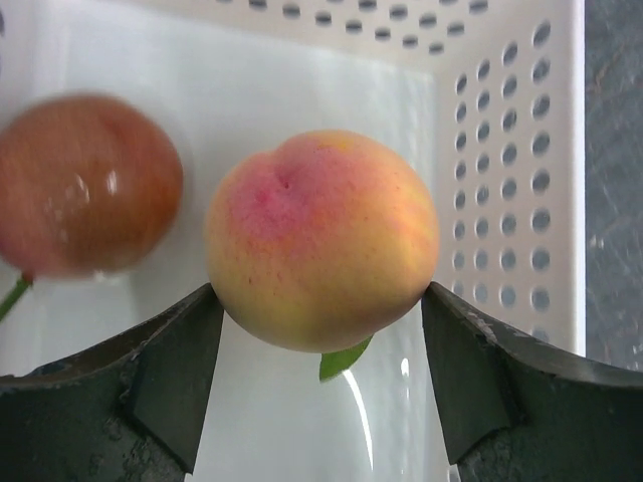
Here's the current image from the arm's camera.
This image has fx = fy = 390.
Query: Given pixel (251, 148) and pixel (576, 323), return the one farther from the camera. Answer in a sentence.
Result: Between pixel (251, 148) and pixel (576, 323), the more distant from the lens is pixel (251, 148).
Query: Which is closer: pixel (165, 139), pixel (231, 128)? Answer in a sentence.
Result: When pixel (165, 139) and pixel (231, 128) are compared by distance to the camera, the closer is pixel (165, 139).
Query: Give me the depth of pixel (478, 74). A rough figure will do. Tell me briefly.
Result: The camera sees pixel (478, 74) at a depth of 18 cm.
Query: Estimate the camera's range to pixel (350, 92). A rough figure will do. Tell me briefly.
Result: Pixel (350, 92) sits 20 cm from the camera.
